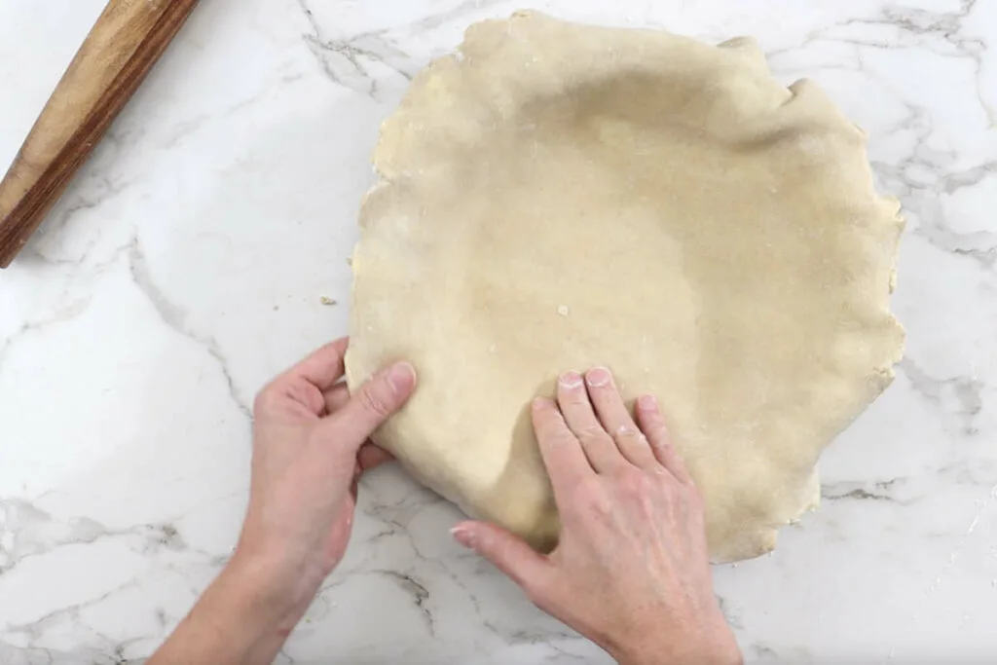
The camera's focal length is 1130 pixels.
Edge to edge, the pie dough at x=622, y=264 spans 31.0cm.
The pie dough at x=622, y=264 sits 65.8cm from the camera.
